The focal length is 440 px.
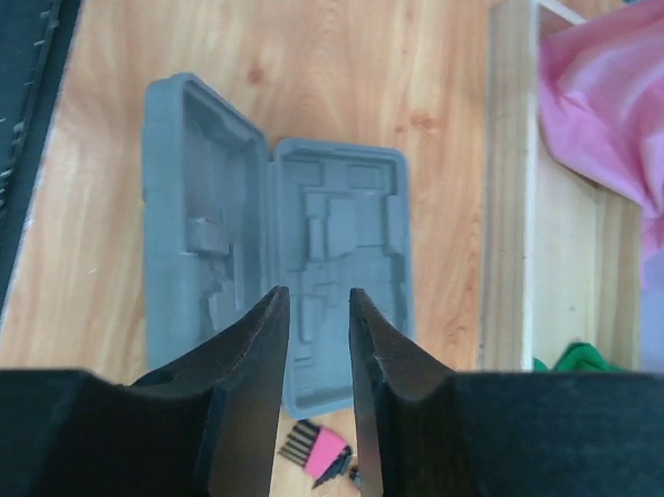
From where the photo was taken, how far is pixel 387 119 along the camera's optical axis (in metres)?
0.389

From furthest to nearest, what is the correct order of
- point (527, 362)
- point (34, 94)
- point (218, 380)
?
point (527, 362), point (34, 94), point (218, 380)

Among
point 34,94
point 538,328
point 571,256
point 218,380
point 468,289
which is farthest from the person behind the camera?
point 571,256

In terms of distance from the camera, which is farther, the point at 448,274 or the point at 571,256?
the point at 571,256

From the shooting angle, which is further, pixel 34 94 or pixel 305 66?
pixel 305 66

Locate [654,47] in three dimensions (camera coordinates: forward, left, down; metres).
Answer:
(0.361, -0.276, -0.172)

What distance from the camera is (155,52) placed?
0.286m

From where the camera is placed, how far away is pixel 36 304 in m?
0.250

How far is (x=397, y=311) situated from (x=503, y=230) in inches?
5.81

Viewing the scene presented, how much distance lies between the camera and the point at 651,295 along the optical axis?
60.2 cm

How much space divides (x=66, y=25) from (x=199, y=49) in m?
0.080

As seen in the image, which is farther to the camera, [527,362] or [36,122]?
[527,362]

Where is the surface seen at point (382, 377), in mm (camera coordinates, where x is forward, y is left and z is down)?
(74, -9, 22)

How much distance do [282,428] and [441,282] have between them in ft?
0.651

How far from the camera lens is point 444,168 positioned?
42.5cm

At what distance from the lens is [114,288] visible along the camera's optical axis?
0.271 m

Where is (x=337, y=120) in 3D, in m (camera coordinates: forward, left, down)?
(0.361, -0.005, -0.107)

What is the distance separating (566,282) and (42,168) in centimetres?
53.6

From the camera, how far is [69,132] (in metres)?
0.259

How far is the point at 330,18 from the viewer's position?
35.9cm

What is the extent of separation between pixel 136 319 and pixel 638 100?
0.520 metres

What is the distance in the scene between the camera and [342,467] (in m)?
0.349

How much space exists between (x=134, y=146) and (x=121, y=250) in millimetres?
67
